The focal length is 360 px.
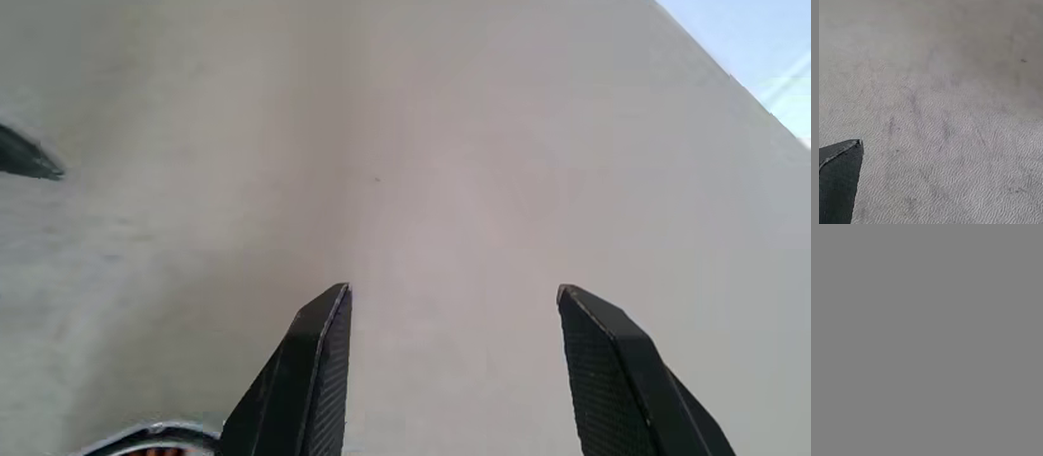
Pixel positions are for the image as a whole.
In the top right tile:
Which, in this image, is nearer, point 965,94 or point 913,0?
point 965,94

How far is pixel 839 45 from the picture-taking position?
0.212 m

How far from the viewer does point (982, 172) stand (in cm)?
16.4

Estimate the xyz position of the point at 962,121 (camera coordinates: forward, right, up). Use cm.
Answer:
(18.2, 1.6, -0.5)

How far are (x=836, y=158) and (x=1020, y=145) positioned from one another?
0.369 feet

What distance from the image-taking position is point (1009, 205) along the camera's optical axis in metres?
0.154

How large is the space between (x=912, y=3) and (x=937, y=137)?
110 mm

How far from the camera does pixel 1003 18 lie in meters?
0.236

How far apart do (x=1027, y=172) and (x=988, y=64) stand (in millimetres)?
72

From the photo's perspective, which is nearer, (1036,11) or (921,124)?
(921,124)

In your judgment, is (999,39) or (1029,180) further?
(999,39)

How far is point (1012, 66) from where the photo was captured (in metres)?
0.208

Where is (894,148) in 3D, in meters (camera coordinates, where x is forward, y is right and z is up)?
(0.171, -0.017, -0.018)

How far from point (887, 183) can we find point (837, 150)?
0.074 metres

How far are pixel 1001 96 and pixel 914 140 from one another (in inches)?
2.16

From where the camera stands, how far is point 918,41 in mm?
218

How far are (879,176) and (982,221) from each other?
50mm

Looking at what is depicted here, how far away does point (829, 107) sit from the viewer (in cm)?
18.4

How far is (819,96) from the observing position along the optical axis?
0.189 meters

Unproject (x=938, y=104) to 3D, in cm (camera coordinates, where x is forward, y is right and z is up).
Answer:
(18.8, 0.4, 0.4)

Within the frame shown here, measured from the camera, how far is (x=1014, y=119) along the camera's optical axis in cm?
18.4
